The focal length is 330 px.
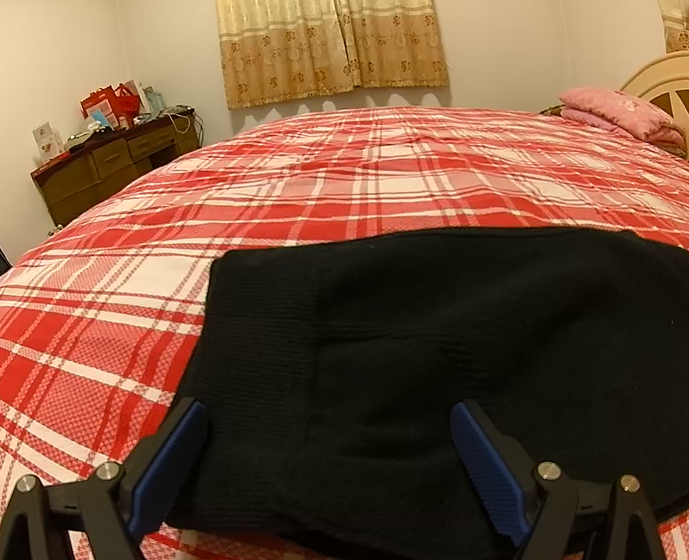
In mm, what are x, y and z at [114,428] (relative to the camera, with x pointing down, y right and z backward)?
(61, -98, -105)

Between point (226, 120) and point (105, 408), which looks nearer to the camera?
point (105, 408)

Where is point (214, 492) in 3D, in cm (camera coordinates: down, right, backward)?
(6.2, -3.8, -7.6)

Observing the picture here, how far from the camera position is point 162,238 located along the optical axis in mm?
234

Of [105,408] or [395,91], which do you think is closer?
[105,408]

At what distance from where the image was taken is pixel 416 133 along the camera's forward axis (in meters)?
0.546

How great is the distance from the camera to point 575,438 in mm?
86

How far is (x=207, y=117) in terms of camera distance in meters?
2.123

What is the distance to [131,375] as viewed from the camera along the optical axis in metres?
0.126

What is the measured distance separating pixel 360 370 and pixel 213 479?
6.1 centimetres

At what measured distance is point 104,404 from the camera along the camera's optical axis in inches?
4.41

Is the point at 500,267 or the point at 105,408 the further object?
the point at 500,267

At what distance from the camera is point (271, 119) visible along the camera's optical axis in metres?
2.128

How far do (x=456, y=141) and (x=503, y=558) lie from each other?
55.2 cm

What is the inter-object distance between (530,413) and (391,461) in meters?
0.056

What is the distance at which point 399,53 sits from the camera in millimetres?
1758

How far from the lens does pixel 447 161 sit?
36.1cm

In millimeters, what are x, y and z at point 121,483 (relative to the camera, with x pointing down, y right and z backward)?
(46, -52, -52)

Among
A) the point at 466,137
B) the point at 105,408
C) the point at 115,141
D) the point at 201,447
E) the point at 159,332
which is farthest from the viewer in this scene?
the point at 115,141

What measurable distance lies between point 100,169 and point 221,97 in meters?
1.127

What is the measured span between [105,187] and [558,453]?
6.186ft

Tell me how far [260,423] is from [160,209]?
28.5 cm

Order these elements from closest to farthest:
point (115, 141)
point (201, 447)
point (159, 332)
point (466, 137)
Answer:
point (201, 447) → point (159, 332) → point (466, 137) → point (115, 141)
